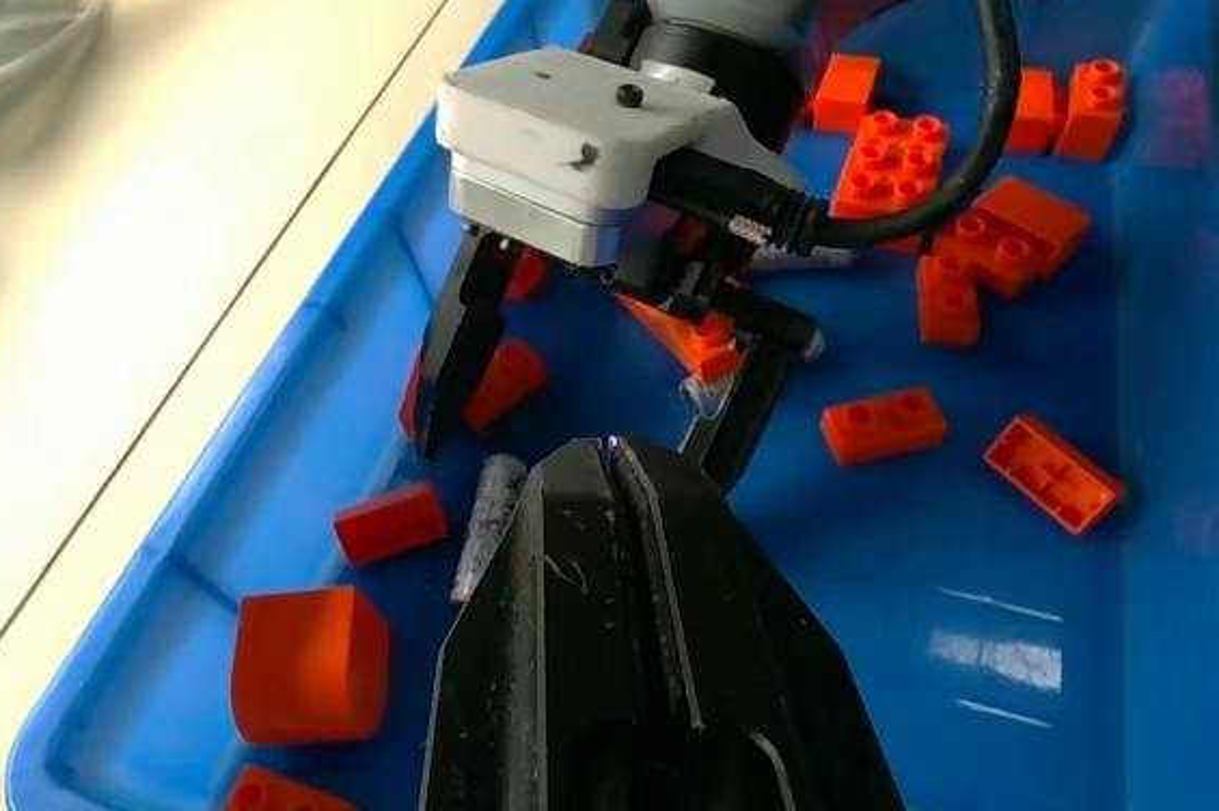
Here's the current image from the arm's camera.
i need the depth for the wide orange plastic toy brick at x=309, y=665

197 millimetres

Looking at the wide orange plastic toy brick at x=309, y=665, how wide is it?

37 millimetres

